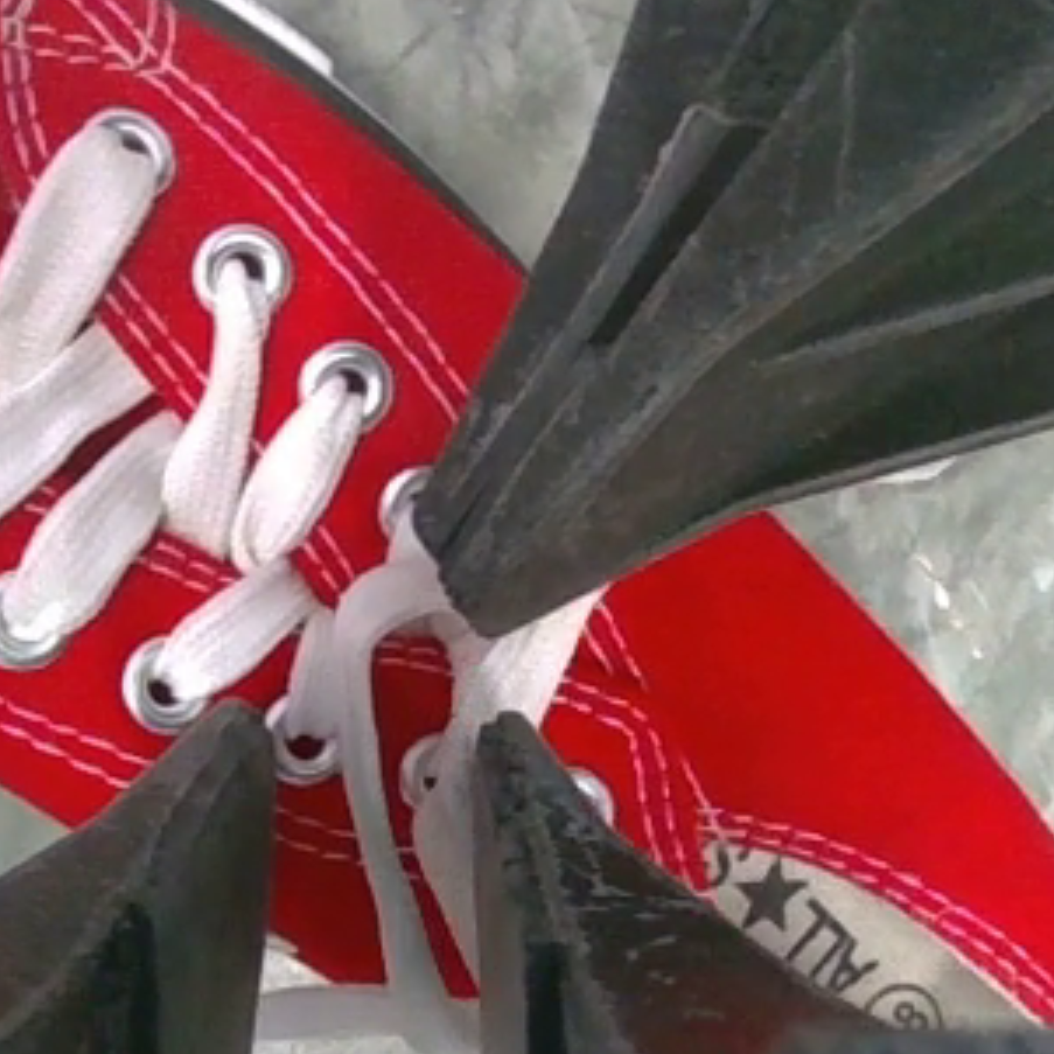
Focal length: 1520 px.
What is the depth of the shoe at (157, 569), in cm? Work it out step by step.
Real size ≈ 7.8 cm
Endpoints: (11, 787), (423, 174)
Apparent size = √((423 − 11)² + (787 − 174)²) = 739 px
Distance from the camera = focal length × real size ÷ apparent size = 1520 × 7.8 ÷ 739 = 16.0 cm
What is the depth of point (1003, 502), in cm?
23.1
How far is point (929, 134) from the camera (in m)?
0.096
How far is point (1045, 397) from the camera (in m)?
0.137
